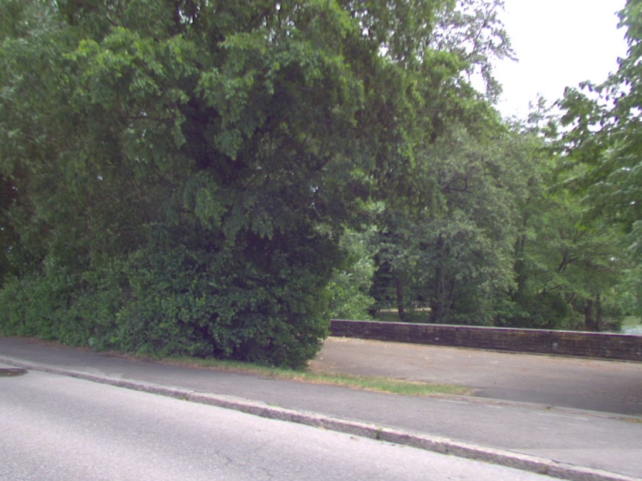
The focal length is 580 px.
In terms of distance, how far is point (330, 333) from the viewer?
13.7 m

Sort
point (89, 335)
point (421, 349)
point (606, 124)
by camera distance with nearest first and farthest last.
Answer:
1. point (606, 124)
2. point (89, 335)
3. point (421, 349)

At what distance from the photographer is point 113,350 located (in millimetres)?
12913

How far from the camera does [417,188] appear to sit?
12.5 m

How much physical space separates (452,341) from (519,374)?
5.13 meters

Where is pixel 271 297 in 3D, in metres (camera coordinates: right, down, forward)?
(-1.05, 1.17, 12.33)

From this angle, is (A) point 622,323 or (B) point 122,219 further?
(A) point 622,323

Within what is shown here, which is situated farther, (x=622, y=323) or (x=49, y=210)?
(x=622, y=323)

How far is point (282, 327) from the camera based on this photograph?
1247 cm

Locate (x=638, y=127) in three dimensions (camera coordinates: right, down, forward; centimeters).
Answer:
(503, -173, 954)

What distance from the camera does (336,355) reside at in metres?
17.0

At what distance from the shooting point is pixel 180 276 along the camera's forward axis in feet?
38.2

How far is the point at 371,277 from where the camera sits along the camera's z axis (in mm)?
26630

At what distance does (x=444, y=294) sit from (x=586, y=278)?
10.5 m

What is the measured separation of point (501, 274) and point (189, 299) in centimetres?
2030

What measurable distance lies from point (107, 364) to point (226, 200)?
3.88 m

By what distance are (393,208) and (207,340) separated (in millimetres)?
4990

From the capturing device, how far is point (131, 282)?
13956mm

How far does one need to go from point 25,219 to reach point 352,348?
10239 millimetres

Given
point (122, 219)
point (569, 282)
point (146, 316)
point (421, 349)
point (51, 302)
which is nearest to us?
point (146, 316)

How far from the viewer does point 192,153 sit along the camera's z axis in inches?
482

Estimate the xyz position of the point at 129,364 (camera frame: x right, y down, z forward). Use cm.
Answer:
(-377, 237, 1132)

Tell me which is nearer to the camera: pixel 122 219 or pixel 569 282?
pixel 122 219
